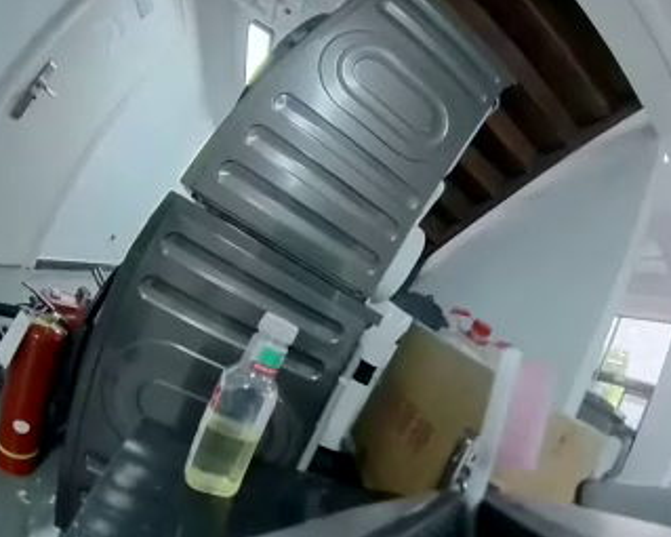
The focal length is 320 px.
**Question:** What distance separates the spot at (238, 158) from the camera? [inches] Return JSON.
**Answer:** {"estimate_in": 27}

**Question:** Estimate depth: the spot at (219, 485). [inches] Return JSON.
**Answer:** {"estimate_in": 12}

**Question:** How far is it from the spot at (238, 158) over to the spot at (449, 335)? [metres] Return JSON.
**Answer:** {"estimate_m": 0.68}

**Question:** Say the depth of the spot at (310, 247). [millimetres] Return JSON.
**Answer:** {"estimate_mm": 715}

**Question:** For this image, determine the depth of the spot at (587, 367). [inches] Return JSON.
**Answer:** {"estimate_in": 34}

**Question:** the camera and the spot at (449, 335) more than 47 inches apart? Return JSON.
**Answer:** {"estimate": false}

